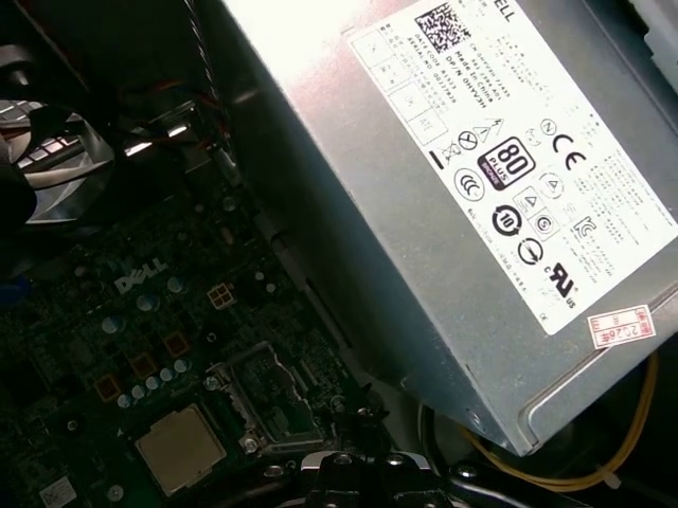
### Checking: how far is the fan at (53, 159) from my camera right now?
16.2 cm

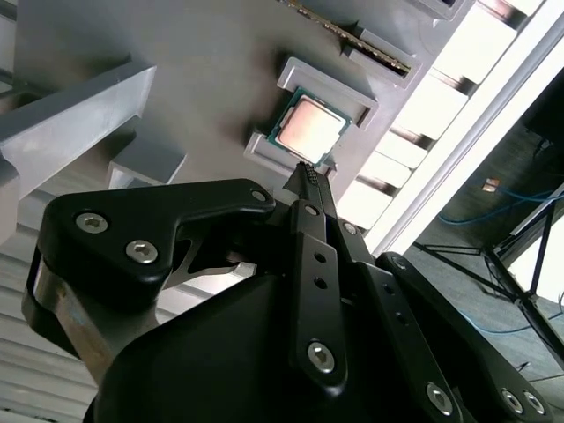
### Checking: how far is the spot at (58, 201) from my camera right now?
7.7 cm

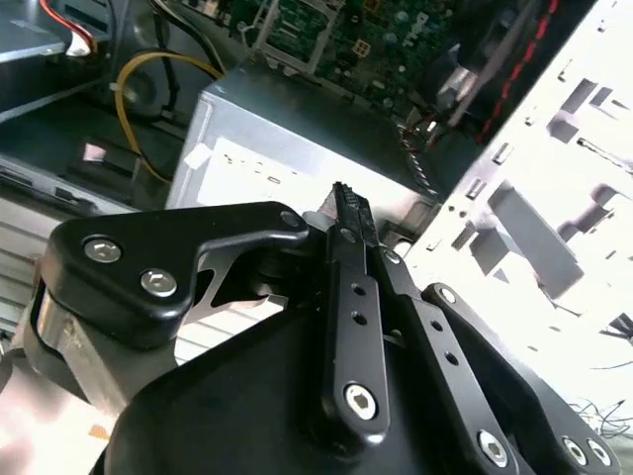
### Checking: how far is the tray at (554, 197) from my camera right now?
38.3 cm

